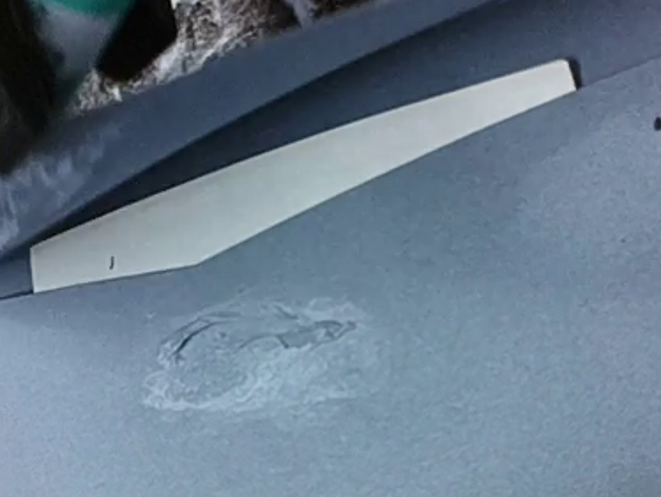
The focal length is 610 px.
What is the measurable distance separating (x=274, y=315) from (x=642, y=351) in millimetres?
59

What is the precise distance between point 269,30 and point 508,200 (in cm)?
5.7

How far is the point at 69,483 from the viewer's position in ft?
0.435

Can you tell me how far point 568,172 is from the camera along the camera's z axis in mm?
80

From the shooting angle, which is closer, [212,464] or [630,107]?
[630,107]

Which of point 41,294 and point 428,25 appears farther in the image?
point 41,294

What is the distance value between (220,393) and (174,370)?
0.040 feet

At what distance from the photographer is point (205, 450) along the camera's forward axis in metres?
0.110

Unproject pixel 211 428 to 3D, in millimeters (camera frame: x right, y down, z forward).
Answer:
(-23, 34, 109)

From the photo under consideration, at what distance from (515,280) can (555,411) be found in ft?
0.064

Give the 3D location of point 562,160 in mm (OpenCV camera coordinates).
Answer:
(33, -13, 81)

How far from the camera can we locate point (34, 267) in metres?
0.140

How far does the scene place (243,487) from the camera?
4.13 inches

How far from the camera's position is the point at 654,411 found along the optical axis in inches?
2.83

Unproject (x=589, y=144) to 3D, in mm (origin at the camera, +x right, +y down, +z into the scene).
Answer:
(36, -15, 79)

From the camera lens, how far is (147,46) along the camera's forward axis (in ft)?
0.257

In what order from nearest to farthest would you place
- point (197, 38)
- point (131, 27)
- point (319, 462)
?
point (131, 27) < point (319, 462) < point (197, 38)

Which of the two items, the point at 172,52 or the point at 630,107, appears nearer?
the point at 630,107

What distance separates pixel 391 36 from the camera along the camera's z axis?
0.303 ft

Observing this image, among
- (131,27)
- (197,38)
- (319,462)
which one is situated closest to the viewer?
(131,27)

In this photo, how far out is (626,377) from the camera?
7.4cm

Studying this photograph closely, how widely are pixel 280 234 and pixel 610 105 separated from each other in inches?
2.25

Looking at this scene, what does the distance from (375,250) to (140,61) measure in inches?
1.79
